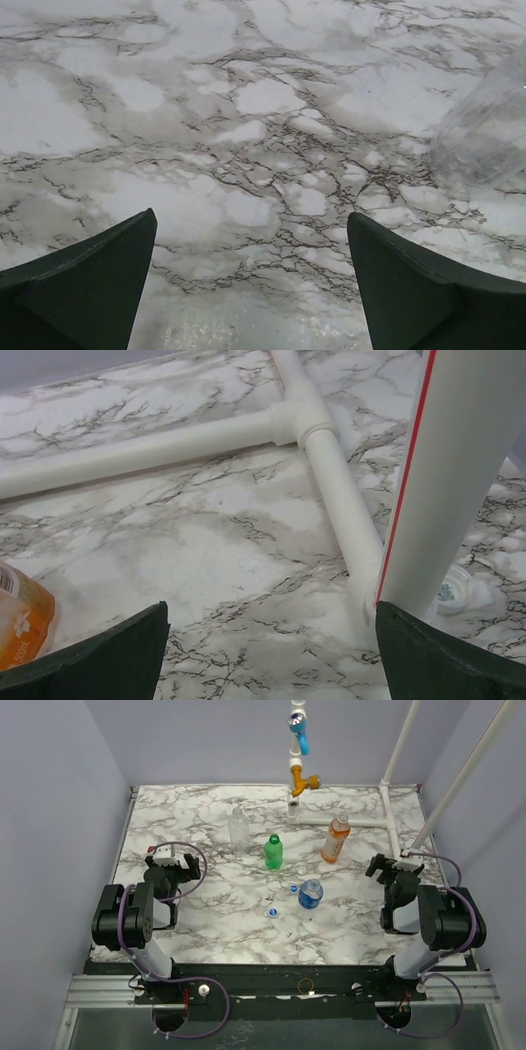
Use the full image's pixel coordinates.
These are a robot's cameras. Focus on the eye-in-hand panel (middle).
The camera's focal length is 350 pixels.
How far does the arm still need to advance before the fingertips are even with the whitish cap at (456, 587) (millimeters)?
I'd say 44 mm.

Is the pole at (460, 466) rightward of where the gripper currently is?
yes

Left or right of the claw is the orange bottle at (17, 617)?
Going by the photo, left.

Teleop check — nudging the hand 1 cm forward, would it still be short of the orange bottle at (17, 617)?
yes

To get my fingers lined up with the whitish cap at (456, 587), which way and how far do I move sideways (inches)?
Close to 4.3 in right.

